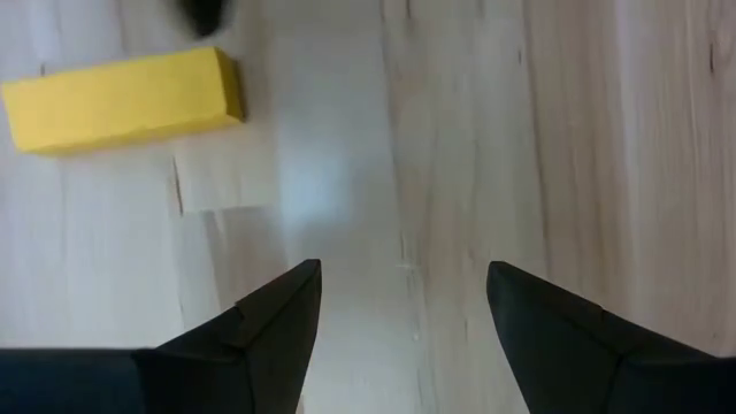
- How far ahead, along the approach direction, is the yellow block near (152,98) from the gripper fingers? Tell me briefly.
- 35 millimetres from the fingertips.
- Report the horizontal and vertical correction that brings the gripper in line with the yellow block. Answer in a sentence.
- Shift it 85 millimetres left and 48 millimetres up.
